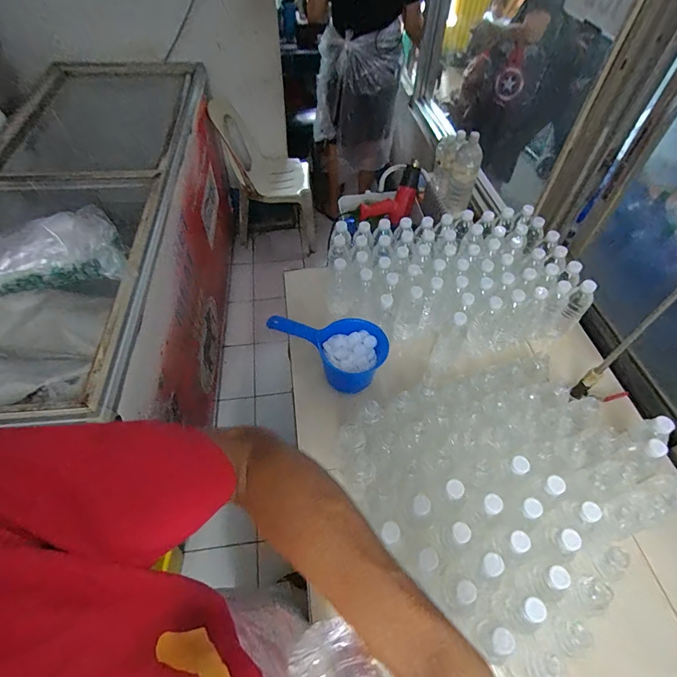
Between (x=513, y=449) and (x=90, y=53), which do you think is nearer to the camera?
(x=513, y=449)

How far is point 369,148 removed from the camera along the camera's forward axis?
88.50 inches

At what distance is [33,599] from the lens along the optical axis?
18.5cm

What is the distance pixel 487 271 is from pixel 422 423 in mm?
430

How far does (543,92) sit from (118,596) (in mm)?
2664

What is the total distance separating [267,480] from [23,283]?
3.380 feet

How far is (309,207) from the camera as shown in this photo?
7.435 ft

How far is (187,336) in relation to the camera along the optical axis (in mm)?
1314

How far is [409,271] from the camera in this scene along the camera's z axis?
90.5cm

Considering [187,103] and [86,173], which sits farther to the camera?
[187,103]

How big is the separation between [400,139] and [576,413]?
202.7cm

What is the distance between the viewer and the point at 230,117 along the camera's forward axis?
208.4 cm

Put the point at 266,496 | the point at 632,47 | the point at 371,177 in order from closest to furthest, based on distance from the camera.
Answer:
the point at 266,496, the point at 632,47, the point at 371,177

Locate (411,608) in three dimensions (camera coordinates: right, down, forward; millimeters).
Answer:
(47, 174, 246)

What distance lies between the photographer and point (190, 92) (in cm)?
173.4

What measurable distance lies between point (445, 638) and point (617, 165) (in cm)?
113.8

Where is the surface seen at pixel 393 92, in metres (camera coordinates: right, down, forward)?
(0.289, -1.284, 2.040)

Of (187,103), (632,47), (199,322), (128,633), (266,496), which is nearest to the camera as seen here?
(128,633)

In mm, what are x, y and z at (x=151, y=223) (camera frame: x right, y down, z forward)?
(-538, -332, 1108)

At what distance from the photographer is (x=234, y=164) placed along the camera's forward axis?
85.66 inches

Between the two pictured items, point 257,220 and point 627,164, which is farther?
point 257,220

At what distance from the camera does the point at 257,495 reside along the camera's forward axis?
322 mm

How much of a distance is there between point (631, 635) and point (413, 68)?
2.488m
